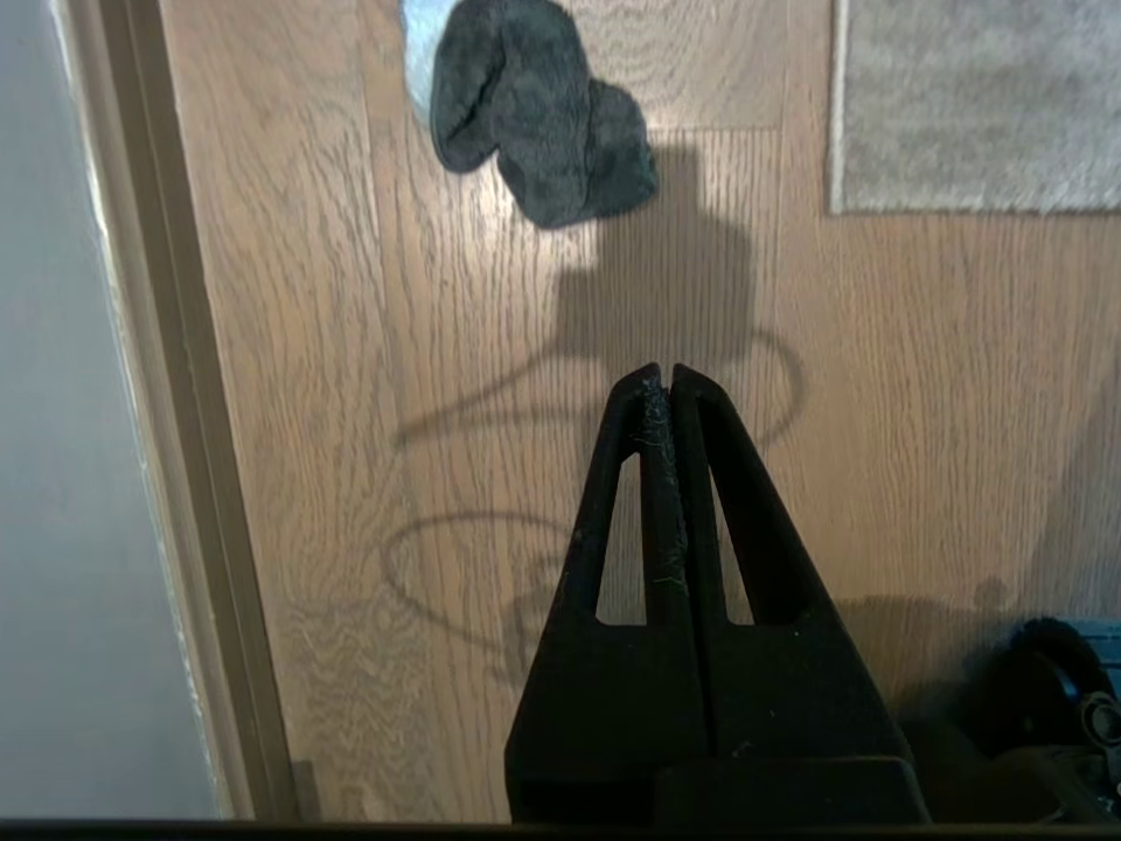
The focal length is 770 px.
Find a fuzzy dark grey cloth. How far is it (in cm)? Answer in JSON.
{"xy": [520, 106], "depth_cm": 38.9}
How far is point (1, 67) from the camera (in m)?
0.346
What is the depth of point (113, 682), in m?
0.428
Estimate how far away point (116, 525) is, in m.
0.431
